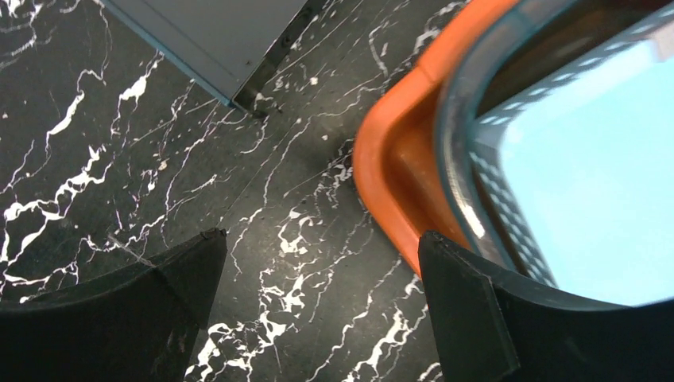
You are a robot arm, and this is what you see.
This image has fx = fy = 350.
**Question:** Looking at this photo, what's the depth of the spot at (x=86, y=69)?
**Answer:** 295 millimeters or so.

**Question:** Would you say the spot at (x=198, y=27) or the spot at (x=432, y=365) is farther from the camera?
**Answer:** Looks like the spot at (x=432, y=365).

**Question:** Estimate the true distance between the spot at (x=321, y=294) and the spot at (x=384, y=74).
**Answer:** 206 millimeters

**Question:** In three-dimensional space, how far apart are the spot at (x=3, y=190) and the spot at (x=594, y=229)?
**Answer:** Around 444 millimeters, point to point.

**Question:** how much behind the spot at (x=594, y=229) is the spot at (x=384, y=74)
**Answer:** My estimate is 152 millimeters.

**Question:** Between the spot at (x=86, y=69) and the spot at (x=198, y=27), how far is it?
**Answer:** That's roughly 126 millimeters.

**Question:** Camera-to-spot at (x=3, y=190) range?
**Answer:** The depth is 310 millimeters.

**Question:** Estimate the distance from the camera to the spot at (x=321, y=294).
**Answer:** It's roughly 323 millimeters from the lens.

